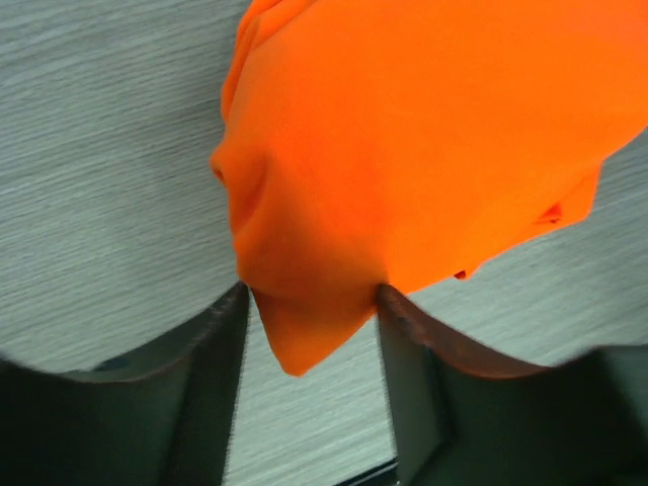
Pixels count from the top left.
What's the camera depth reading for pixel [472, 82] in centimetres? 12.6
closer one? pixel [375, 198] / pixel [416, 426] pixel [416, 426]
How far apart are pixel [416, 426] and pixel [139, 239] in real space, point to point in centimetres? 15.1
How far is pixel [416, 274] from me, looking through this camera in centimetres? 13.8
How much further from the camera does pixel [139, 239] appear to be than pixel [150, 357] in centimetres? 10.7
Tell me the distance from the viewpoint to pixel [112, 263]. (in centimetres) 18.7
